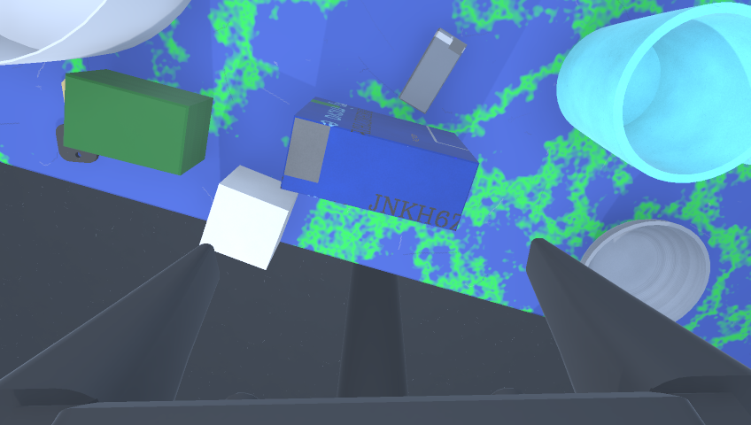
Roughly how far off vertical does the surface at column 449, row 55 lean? 90°
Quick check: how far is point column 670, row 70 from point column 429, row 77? 0.161 metres
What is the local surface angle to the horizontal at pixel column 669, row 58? 85°
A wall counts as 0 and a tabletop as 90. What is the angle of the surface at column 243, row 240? 90°
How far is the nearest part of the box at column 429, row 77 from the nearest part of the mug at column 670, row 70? 0.069 metres
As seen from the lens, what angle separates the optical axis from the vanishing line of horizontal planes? 69°
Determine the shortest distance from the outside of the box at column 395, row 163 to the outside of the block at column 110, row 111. 0.070 metres
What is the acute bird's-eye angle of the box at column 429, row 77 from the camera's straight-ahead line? 29°
